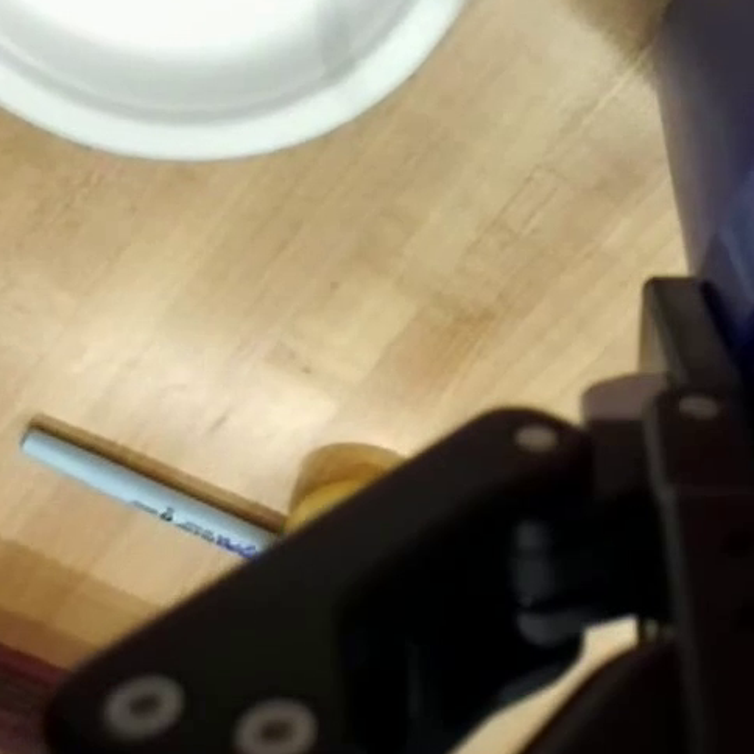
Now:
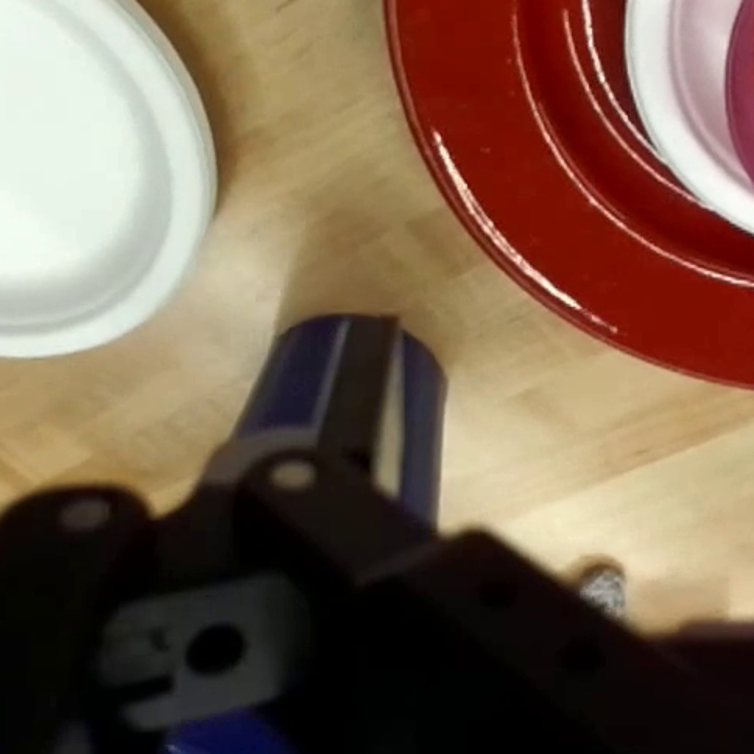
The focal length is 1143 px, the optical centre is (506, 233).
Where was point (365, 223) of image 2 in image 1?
out of view
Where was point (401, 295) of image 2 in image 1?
out of view
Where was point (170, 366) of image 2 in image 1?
[486, 129]
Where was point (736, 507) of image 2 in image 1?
out of view
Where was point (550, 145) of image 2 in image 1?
out of view
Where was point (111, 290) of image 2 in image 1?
out of view
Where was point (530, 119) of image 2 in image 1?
out of view
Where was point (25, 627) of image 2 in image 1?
on the gripper
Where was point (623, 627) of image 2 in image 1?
on the gripper
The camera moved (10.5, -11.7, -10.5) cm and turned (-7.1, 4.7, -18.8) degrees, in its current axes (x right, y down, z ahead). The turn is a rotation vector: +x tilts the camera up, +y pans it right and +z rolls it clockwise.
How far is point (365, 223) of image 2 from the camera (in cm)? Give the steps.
In image 1: out of view, so can't triangulate
Estimated depth ≈ 36.6 cm
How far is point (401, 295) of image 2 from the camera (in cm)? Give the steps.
In image 1: out of view, so can't triangulate
Estimated depth ≈ 38.2 cm
